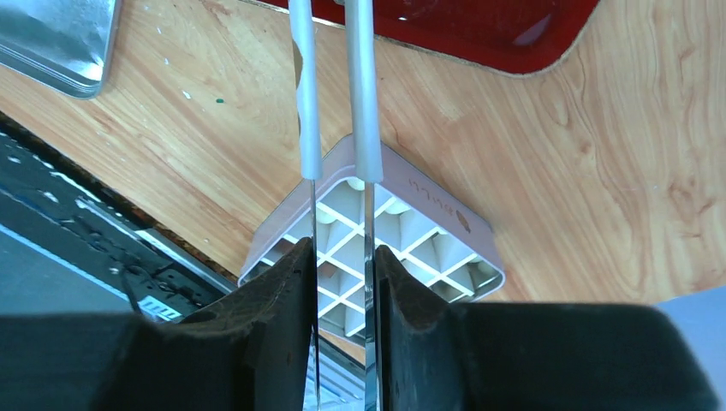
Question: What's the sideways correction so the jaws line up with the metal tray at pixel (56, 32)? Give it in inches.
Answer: Left 7.9in

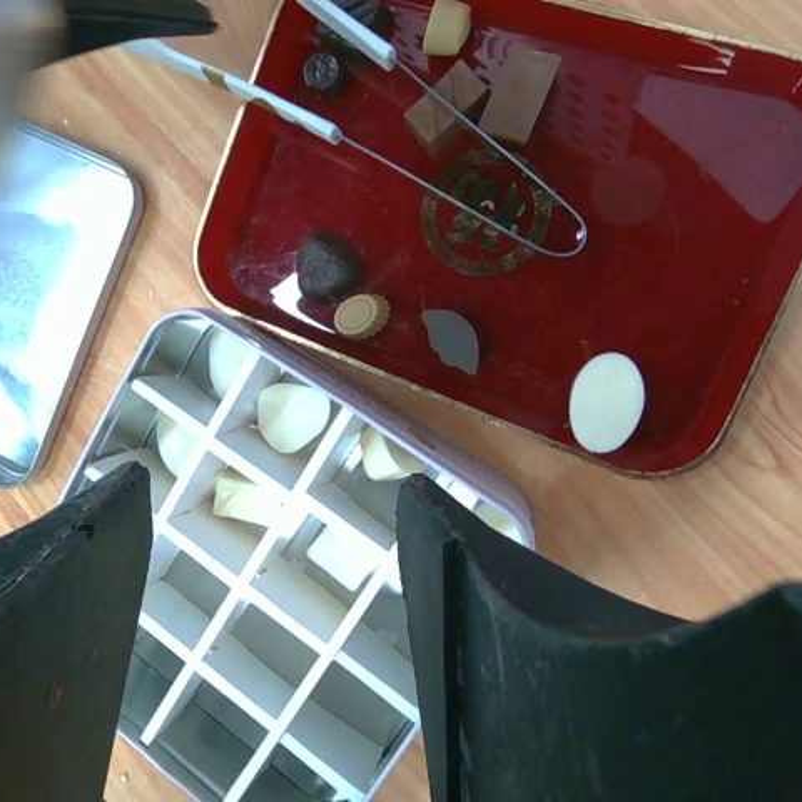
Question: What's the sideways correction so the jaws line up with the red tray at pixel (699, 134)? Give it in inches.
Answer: Right 6.6in

